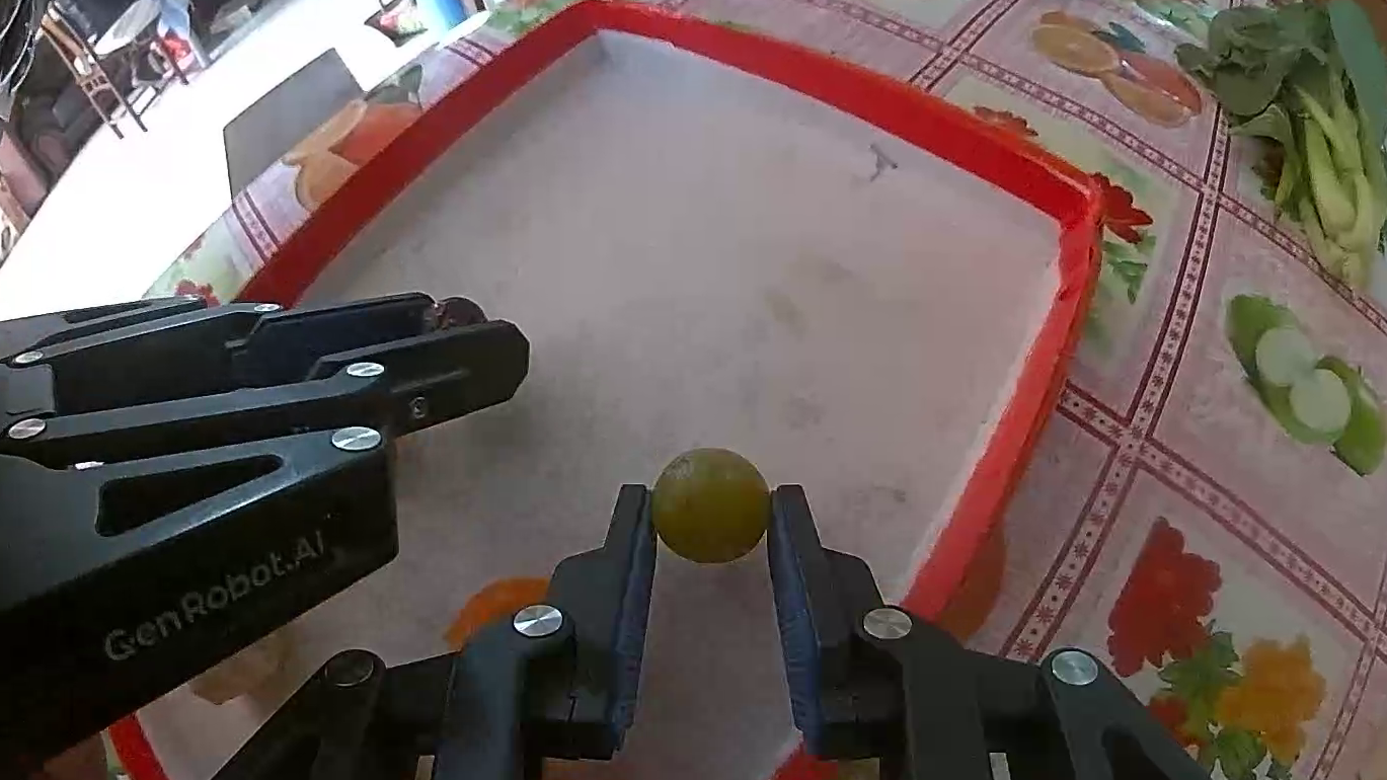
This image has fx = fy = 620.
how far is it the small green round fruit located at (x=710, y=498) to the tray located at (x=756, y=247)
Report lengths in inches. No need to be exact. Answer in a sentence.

The actual distance between the small green round fruit located at (x=710, y=498) and the tray located at (x=756, y=247) is close to 3 inches.

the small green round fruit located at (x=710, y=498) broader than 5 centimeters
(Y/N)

N.

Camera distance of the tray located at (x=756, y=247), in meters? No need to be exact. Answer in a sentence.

From the viewpoint of this photo, the tray located at (x=756, y=247) is 0.18 meters away.

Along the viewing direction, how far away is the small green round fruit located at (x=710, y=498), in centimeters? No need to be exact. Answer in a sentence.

The camera sees the small green round fruit located at (x=710, y=498) at a depth of 11 centimeters.

